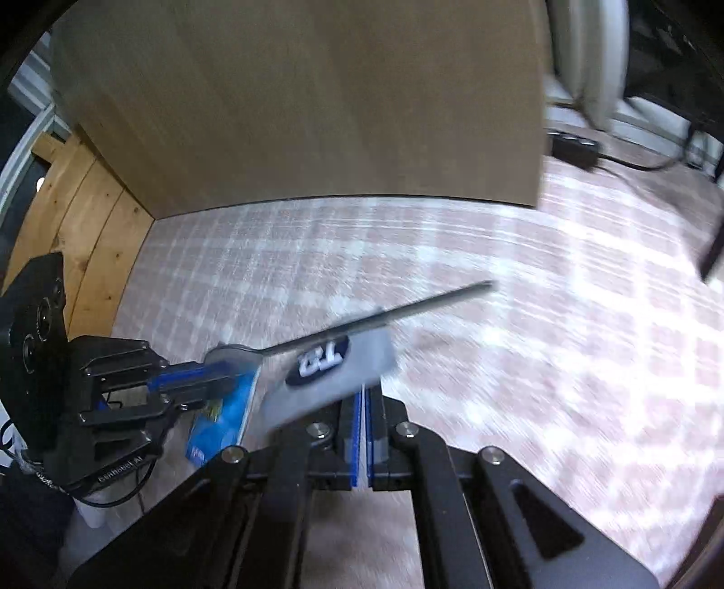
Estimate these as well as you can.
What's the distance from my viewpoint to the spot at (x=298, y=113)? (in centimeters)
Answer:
16.6 centimeters.
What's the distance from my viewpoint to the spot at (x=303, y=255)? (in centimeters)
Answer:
17.8 centimeters.
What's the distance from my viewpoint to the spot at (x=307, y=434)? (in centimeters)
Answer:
7.7 centimeters.
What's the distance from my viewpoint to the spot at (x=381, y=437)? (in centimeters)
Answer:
8.0 centimeters.
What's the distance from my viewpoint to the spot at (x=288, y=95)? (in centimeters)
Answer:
15.4 centimeters.
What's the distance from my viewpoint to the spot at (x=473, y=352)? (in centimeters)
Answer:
11.9 centimeters.
